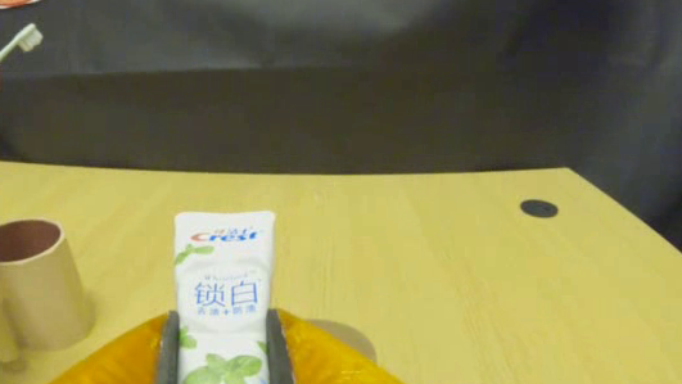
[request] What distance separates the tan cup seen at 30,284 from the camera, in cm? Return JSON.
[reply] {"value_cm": 21.4}
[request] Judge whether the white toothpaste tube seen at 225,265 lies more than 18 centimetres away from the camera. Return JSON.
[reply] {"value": false}
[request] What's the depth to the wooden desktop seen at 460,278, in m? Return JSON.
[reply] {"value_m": 0.389}
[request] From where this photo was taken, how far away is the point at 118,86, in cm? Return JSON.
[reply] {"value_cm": 54.7}
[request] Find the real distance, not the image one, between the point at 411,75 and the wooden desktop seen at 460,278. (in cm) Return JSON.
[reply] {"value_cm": 31.8}
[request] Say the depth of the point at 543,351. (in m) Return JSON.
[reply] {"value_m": 0.284}
